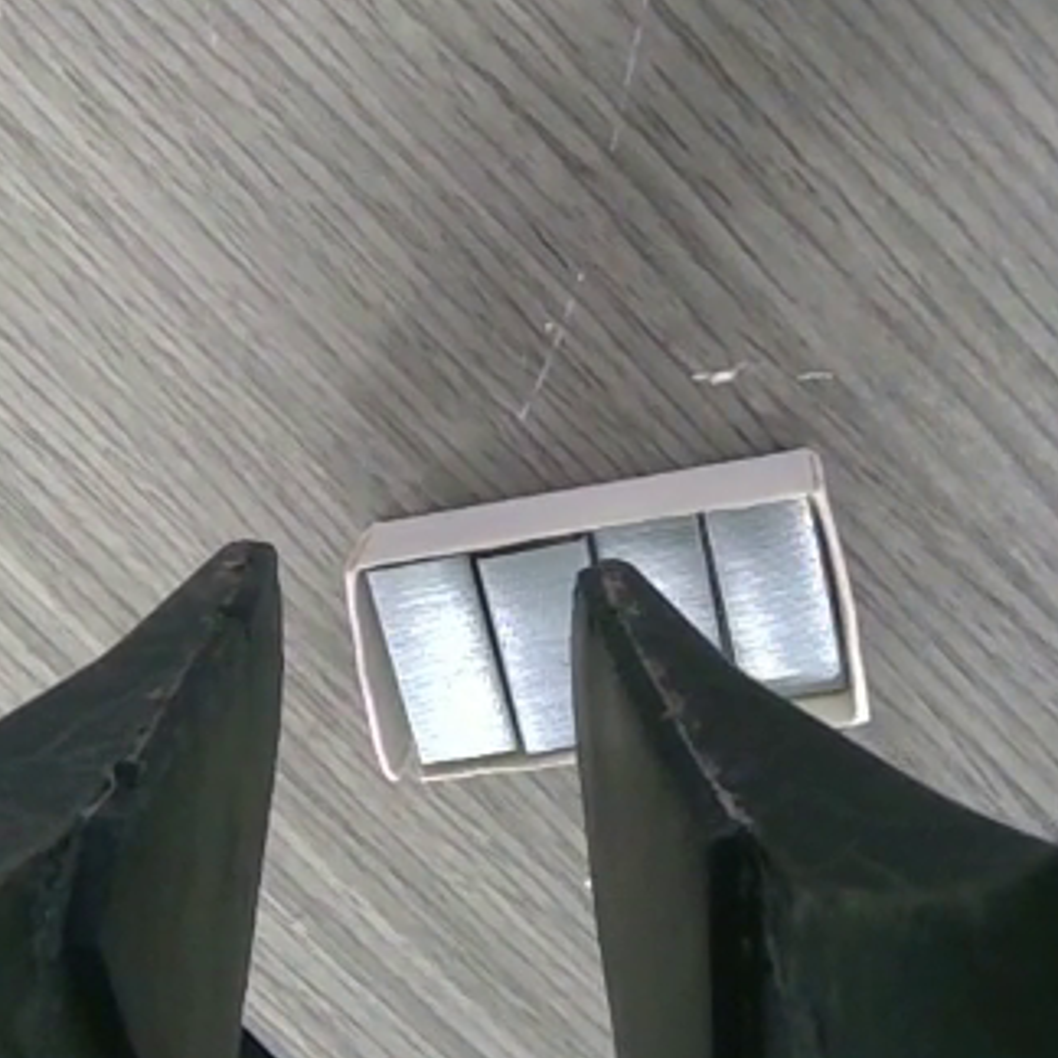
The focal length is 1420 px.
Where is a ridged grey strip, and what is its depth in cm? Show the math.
Position in the image: (422, 595)
Endpoints: (416, 562), (468, 758)
Span in pixels = √((468 − 416)² + (758 − 562)²) = 203 px
Physical span ≈ 2.5 cm
Distance = focal length × physical span ÷ span in pixels = 1420 × 2.5 ÷ 203 = 17.5 cm
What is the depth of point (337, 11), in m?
0.158
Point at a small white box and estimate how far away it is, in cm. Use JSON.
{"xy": [769, 481], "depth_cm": 16.1}
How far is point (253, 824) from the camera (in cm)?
12.9
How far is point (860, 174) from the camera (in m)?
0.154
